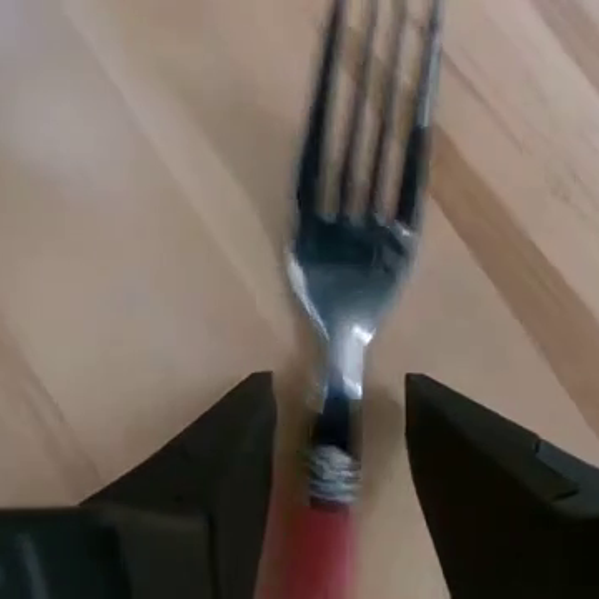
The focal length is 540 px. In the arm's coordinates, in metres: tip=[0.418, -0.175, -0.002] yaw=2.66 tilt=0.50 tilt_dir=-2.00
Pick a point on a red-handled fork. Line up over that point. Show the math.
Red-handled fork: at (336, 316)
Going straight down, the gripper lands at: (345, 391)
Error right in the image ~ -0.002 m
Error up in the image ~ 0.015 m
Image right, in the arm's axes = (cos(yaw), sin(yaw)) = (cos(2.66), sin(2.66)) = (-0.886, 0.463)
Image up, in the arm's axes = (-sin(yaw), cos(yaw)) = (-0.463, -0.886)
Move = error right * image right + error up * image up = -0.002 * (-0.886, 0.463) + 0.015 * (-0.463, -0.886) = (-0.005, -0.014) m
Target = tip + move = (0.418, -0.175) + (-0.005, -0.014) = (0.413, -0.189) m
Length of the move = sqrt((-0.005)**2 + (-0.014)**2) = 0.015 m
Lined up before moving (within 0.02 m)? 0.015 < 0.02, so yes
